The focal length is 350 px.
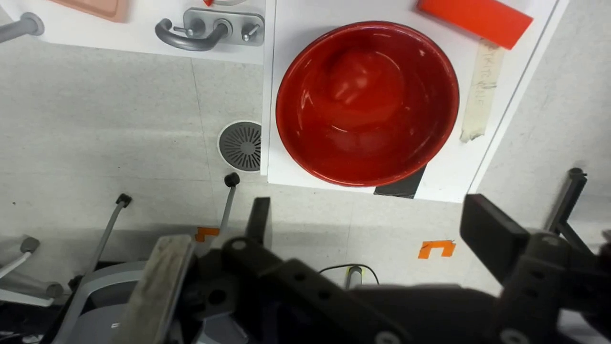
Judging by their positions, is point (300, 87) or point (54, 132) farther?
point (54, 132)

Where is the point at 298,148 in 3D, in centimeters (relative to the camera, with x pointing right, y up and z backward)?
(-0.6, 2.2, -33.2)

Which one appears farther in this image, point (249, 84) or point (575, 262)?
point (249, 84)

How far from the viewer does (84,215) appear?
168.2cm

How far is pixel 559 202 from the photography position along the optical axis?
150.6cm

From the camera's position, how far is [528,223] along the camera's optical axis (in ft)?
5.188

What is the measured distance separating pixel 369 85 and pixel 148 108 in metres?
1.220

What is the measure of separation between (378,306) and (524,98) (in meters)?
1.428

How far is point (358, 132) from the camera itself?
36.7cm

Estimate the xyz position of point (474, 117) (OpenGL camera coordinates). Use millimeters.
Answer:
(178, 56, -366)

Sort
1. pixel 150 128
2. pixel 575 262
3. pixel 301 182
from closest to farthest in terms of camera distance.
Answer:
1. pixel 575 262
2. pixel 301 182
3. pixel 150 128

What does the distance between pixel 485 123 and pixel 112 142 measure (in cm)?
144.9

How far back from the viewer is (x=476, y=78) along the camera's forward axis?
0.343 m

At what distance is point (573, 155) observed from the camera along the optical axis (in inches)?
54.19

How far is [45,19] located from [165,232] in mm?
1191

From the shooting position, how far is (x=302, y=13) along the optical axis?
315 millimetres

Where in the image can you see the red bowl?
[372,141]

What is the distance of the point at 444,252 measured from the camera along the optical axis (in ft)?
5.545
